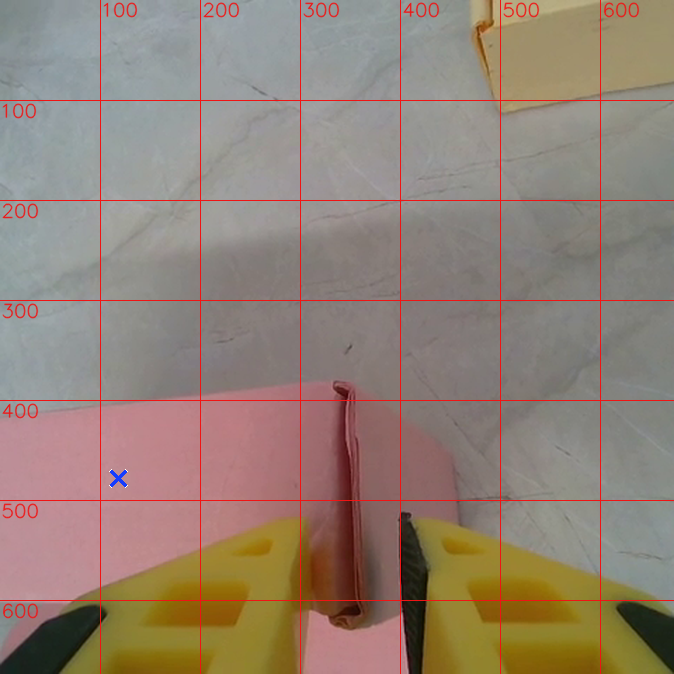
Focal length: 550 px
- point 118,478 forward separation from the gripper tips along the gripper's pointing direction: 21 millimetres.
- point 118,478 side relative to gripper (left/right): Left.
